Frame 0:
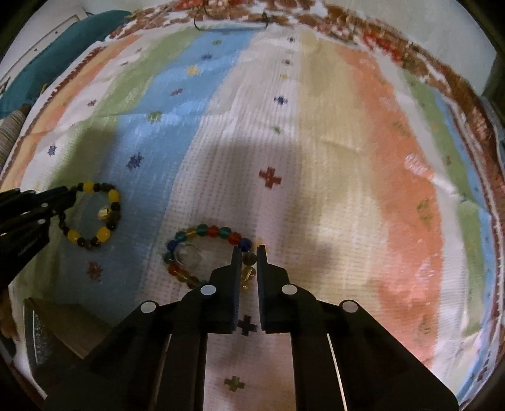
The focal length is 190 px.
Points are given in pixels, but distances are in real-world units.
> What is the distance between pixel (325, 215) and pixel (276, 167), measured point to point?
About 58 millimetres.
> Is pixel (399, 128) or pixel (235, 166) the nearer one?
Pixel (235, 166).
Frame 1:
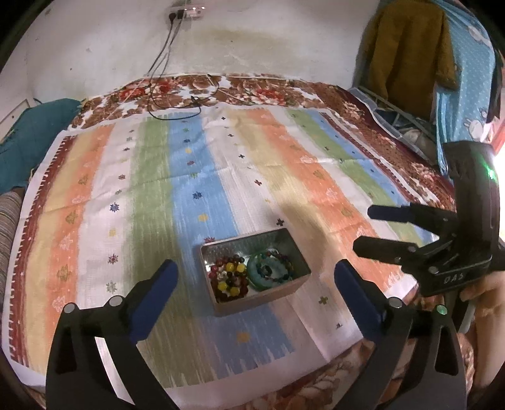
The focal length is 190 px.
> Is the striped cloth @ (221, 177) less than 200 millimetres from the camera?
No.
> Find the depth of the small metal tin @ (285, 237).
About 306 millimetres.
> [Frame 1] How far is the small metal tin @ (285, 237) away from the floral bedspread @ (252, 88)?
About 830 millimetres.
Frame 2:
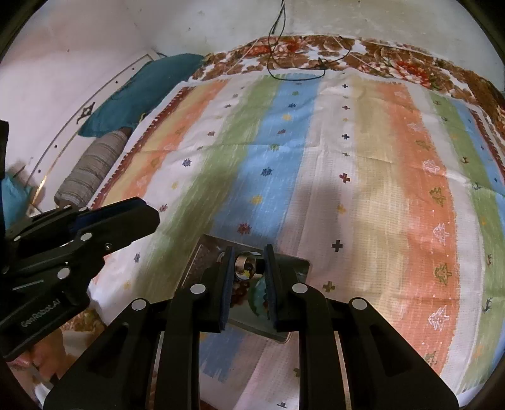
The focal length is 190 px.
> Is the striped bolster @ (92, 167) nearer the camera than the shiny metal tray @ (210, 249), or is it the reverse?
The shiny metal tray.
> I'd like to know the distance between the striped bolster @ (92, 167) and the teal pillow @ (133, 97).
About 346 millimetres.
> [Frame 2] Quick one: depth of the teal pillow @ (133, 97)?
About 622 millimetres.
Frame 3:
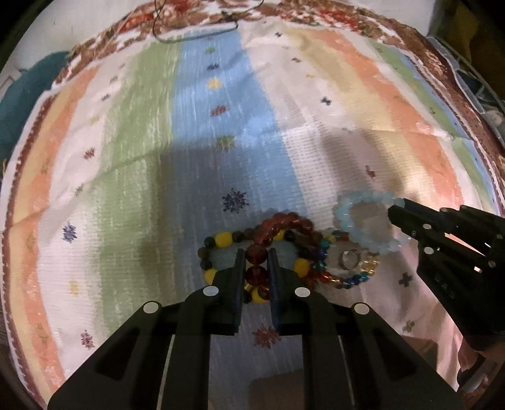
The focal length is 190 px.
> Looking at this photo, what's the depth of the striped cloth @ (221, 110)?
About 198 millimetres.
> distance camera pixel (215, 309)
About 69 millimetres.
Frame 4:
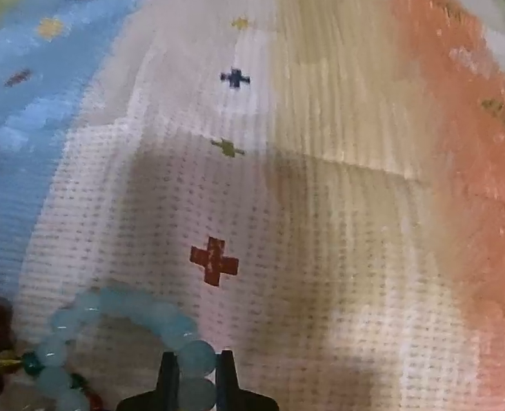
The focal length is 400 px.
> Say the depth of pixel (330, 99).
About 211 millimetres.
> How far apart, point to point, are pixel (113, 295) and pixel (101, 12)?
About 217 millimetres.
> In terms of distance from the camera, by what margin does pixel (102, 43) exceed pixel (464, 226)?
About 52 millimetres.
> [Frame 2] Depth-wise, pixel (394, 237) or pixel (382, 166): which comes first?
Pixel (394, 237).
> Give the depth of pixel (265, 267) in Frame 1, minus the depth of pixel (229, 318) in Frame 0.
254 millimetres.
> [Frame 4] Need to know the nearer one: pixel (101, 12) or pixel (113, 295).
Pixel (113, 295).
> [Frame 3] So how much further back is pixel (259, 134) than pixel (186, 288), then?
About 48 millimetres.
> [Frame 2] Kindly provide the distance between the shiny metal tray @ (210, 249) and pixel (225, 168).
About 187 millimetres.
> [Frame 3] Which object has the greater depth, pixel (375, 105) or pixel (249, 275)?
Pixel (375, 105).
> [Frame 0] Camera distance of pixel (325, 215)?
About 150 millimetres.
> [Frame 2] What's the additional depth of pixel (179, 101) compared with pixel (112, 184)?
About 172 millimetres.
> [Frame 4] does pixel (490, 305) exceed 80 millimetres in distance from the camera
Yes.
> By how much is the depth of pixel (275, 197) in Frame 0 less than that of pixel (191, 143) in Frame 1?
362 millimetres.
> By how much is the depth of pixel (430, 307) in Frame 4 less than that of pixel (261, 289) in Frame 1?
140 millimetres.
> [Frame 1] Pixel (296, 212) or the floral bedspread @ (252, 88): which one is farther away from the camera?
The floral bedspread @ (252, 88).
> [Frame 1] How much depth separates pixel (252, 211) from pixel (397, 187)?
About 182 millimetres.
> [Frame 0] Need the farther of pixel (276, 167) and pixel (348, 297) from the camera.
Pixel (276, 167).
